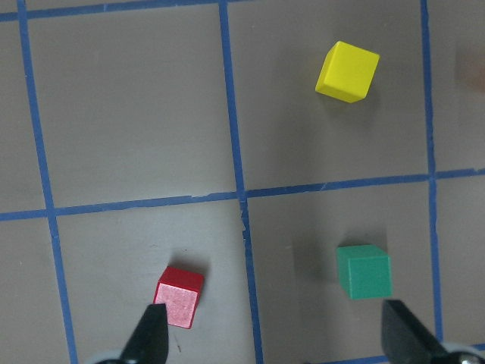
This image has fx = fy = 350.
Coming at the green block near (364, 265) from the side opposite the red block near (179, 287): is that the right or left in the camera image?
right
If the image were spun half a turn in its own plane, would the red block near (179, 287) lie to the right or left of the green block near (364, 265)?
right
